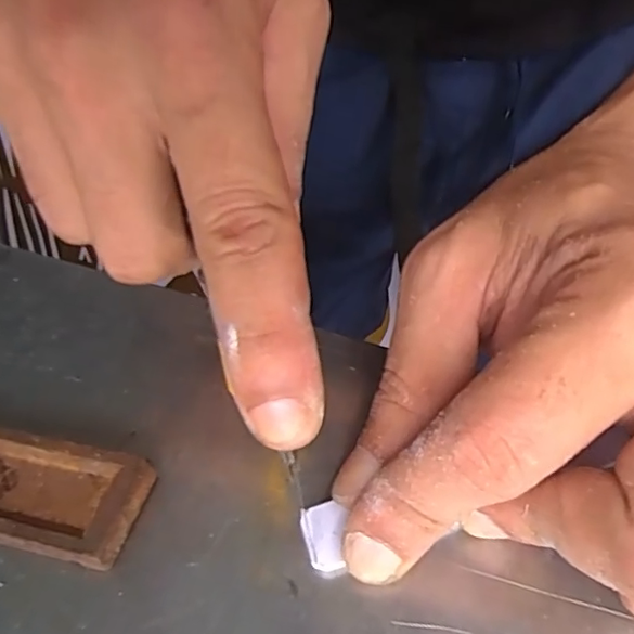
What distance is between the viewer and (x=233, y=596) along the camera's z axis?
0.443 feet

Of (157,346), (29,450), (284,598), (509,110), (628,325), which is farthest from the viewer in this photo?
(509,110)

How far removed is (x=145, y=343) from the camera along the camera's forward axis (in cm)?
19.1

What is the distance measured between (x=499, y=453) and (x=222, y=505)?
7.4cm

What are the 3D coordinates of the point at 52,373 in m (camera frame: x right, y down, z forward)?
(-0.082, 0.018, 0.190)

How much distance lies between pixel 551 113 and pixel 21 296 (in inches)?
14.79

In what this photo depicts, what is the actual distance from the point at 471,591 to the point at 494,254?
0.074 meters

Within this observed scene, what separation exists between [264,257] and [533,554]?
88 mm

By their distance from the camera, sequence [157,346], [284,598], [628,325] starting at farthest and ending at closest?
[157,346] → [284,598] → [628,325]

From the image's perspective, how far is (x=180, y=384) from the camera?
18.2 centimetres

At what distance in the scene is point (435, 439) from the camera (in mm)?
116

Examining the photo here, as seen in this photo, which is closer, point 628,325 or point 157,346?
point 628,325

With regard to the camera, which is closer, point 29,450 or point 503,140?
point 29,450

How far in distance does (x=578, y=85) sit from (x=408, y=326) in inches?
14.36

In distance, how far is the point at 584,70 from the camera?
42.6 cm

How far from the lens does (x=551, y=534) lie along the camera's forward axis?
11.3 cm

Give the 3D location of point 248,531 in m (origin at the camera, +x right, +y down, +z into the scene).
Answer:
(-0.016, 0.052, 0.146)

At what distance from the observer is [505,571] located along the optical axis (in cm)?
13.3

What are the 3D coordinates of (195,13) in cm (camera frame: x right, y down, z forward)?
(-2.3, -5.7, 11.6)

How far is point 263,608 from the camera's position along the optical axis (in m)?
0.133

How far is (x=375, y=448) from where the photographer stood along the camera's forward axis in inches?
5.48

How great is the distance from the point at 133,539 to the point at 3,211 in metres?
1.189

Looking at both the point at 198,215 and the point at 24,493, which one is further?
the point at 24,493
